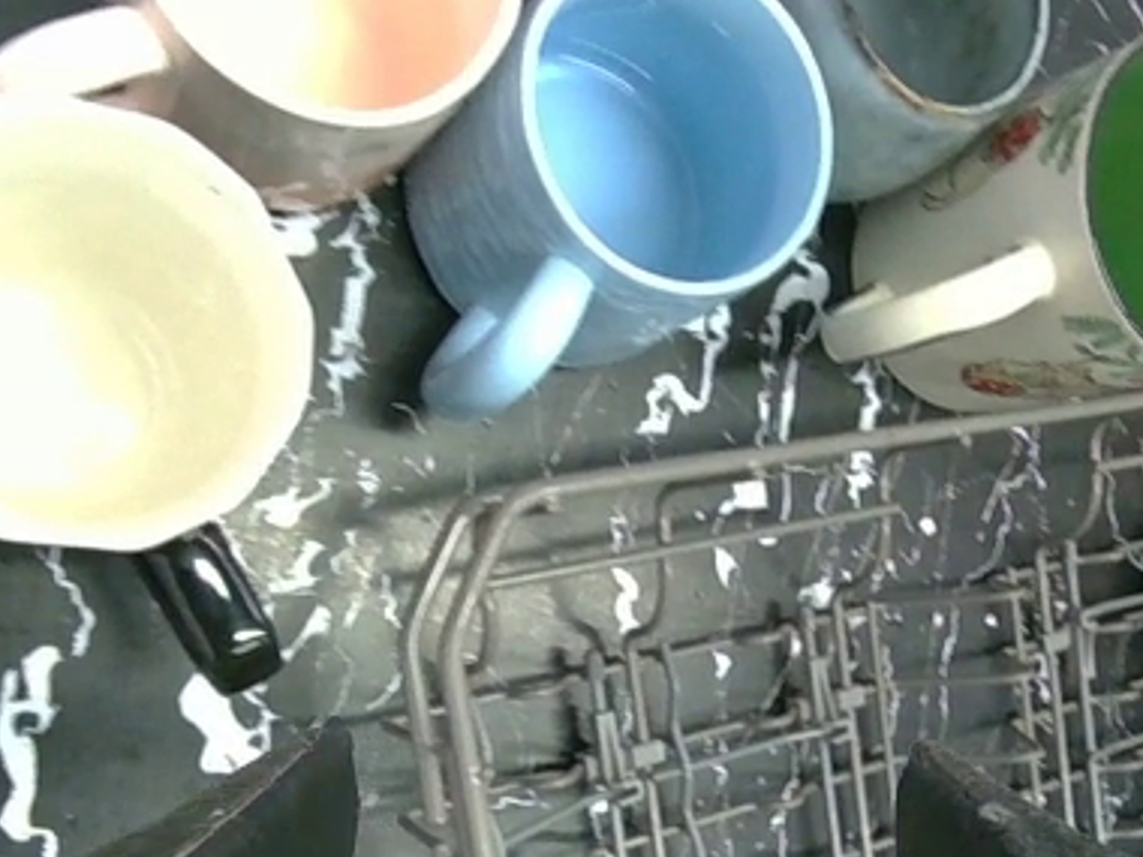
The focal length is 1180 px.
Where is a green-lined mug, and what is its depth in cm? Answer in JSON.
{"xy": [1141, 142], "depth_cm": 37.4}
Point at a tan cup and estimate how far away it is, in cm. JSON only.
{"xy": [305, 16], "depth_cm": 33.0}
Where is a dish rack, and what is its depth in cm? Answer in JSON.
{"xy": [678, 669], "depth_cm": 40.0}
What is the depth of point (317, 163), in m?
0.285
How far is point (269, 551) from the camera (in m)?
0.340
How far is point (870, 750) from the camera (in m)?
0.438
